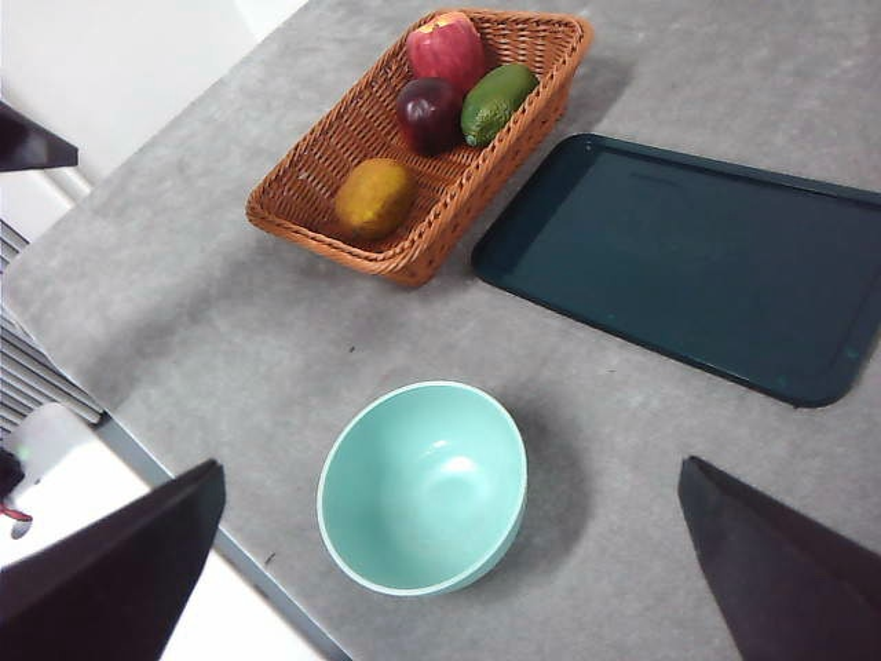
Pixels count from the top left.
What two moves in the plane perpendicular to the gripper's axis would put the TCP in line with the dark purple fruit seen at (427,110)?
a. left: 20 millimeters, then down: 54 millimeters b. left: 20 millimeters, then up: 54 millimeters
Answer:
b. left: 20 millimeters, then up: 54 millimeters
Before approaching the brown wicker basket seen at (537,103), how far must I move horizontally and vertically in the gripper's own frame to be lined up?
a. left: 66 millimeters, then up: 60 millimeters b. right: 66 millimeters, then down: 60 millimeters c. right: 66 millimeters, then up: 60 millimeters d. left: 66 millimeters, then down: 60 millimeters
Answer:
c. right: 66 millimeters, then up: 60 millimeters
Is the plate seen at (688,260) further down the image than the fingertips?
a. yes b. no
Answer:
b. no
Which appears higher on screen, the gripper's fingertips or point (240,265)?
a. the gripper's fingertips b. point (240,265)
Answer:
b. point (240,265)
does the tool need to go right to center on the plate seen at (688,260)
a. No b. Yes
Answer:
b. Yes
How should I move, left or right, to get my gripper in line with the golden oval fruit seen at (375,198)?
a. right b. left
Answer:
b. left
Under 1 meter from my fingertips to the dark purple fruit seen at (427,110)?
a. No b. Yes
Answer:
b. Yes
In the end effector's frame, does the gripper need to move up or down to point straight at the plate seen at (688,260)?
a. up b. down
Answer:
b. down
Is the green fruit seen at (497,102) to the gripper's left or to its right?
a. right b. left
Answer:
a. right
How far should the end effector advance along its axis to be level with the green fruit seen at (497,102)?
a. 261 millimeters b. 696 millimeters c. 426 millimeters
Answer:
c. 426 millimeters
